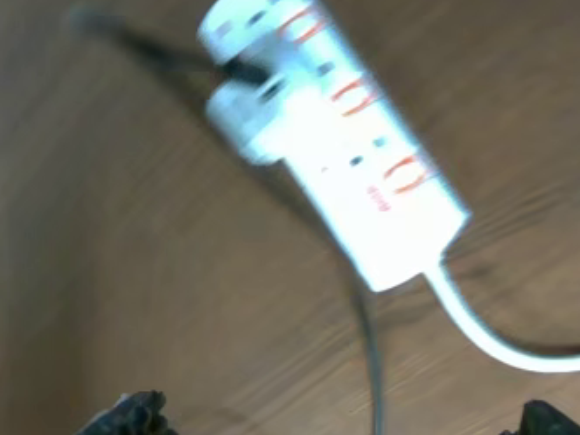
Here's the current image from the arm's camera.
Q1. quick check: the spot at (x=544, y=397) or the spot at (x=248, y=348) closer to cam?
A1. the spot at (x=544, y=397)

Q2. For this photo, is the spot at (x=0, y=227) or the spot at (x=551, y=112) closer to the camera?
A2. the spot at (x=551, y=112)

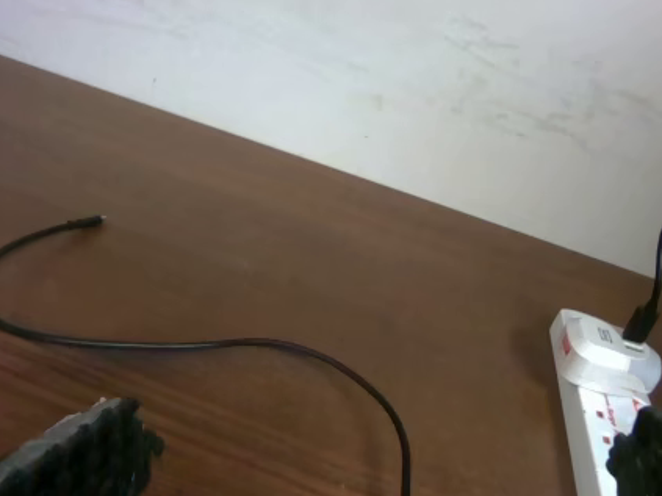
Q3. quick check: the spot at (x=22, y=89) or the spot at (x=152, y=283) closer to cam?
A3. the spot at (x=152, y=283)

Q4. For this photo, is the spot at (x=32, y=324) or the spot at (x=553, y=196) closer to the camera?
A4. the spot at (x=32, y=324)

